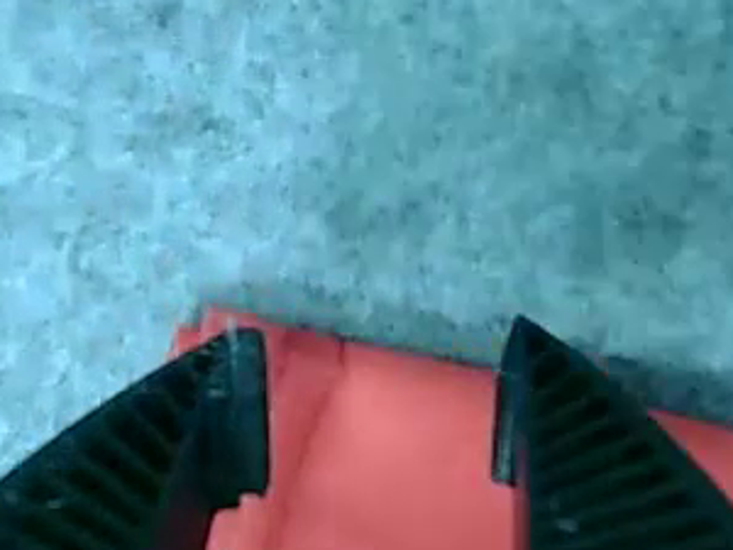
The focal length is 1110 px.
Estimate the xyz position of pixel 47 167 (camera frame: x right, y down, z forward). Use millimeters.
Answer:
(-41, -14, 140)

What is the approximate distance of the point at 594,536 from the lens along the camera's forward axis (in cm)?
9.8

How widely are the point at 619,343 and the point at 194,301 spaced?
0.195 feet

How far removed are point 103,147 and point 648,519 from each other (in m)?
0.08

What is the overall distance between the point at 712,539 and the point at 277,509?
0.07 m

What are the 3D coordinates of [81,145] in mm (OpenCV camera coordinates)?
(-36, -16, 139)

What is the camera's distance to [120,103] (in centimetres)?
13.6

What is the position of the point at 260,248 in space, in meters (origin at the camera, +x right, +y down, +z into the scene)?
(-0.014, -0.004, 0.148)

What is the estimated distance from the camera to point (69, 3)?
129 mm

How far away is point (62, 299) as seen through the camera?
15.0cm

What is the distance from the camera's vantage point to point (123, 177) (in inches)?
5.56

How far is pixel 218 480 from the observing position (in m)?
0.12

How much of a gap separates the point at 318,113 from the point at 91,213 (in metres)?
0.03

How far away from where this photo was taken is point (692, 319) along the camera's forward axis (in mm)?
158

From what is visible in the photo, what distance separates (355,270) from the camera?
0.15 meters

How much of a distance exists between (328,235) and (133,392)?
41 millimetres

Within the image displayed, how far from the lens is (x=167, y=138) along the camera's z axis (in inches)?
5.48

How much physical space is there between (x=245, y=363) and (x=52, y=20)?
0.05m
